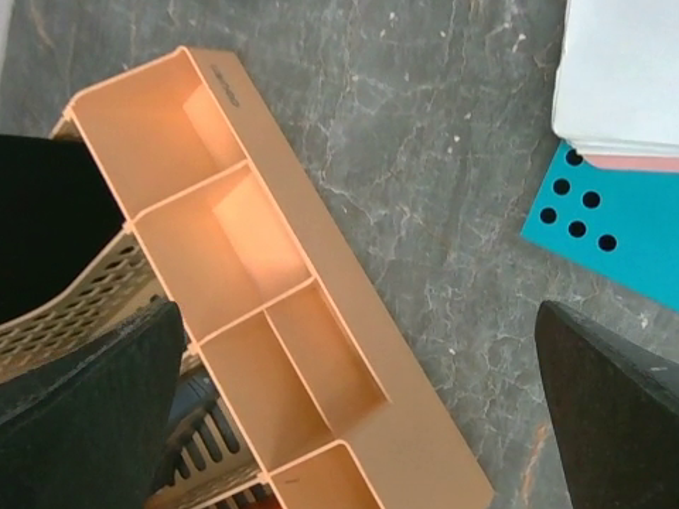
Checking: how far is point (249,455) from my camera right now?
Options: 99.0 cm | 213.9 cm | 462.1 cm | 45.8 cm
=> 45.8 cm
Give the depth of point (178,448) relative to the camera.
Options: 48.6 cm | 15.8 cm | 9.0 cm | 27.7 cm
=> 48.6 cm
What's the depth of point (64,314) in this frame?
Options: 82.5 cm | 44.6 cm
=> 44.6 cm
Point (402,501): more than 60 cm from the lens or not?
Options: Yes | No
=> No
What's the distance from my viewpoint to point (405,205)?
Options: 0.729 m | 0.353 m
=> 0.353 m
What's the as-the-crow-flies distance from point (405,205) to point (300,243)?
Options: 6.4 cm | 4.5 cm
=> 6.4 cm
